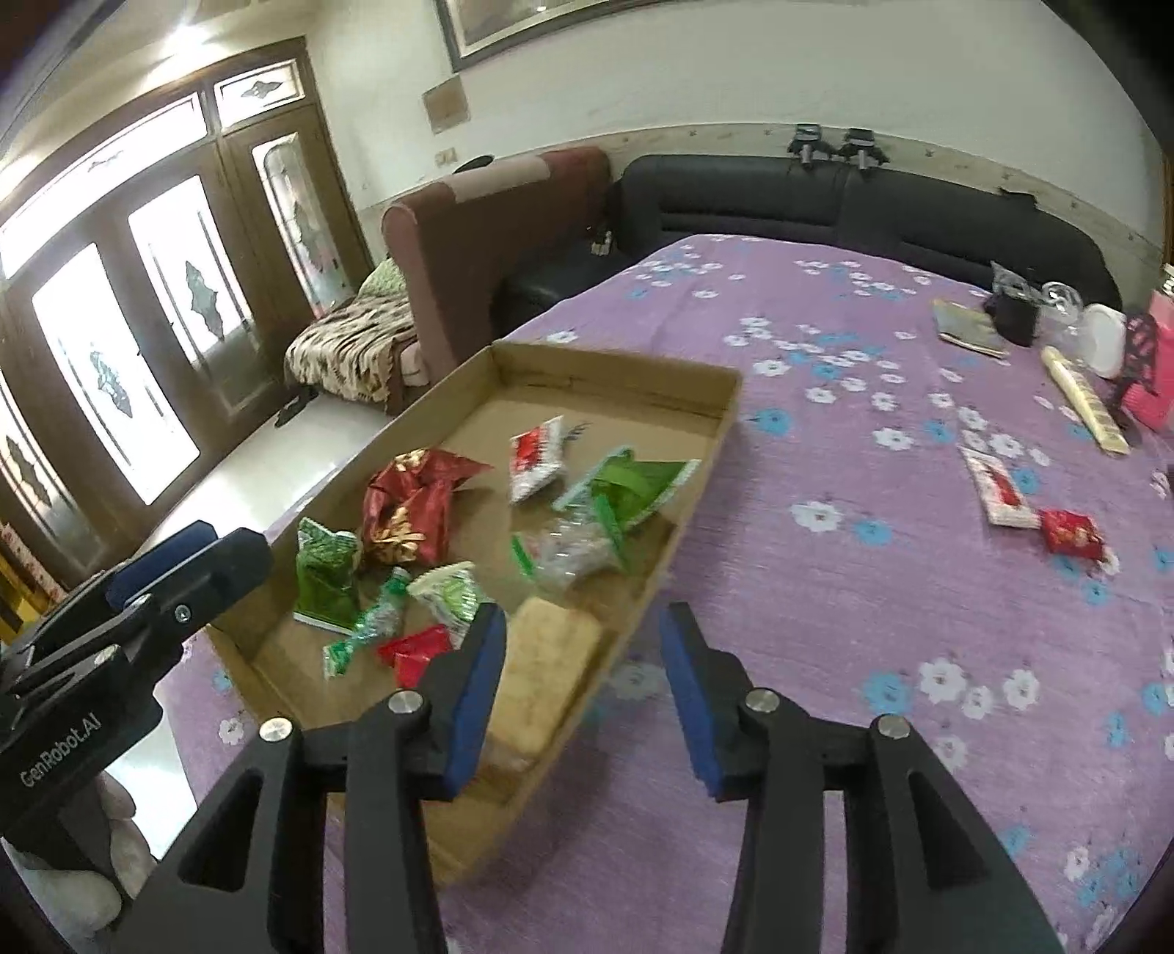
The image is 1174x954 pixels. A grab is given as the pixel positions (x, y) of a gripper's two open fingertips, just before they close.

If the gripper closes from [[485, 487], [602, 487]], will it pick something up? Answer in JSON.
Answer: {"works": false, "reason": "blocked"}

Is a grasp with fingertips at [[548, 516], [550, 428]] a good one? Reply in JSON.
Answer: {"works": true}

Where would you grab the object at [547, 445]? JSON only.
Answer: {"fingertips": [[492, 506], [587, 443]]}

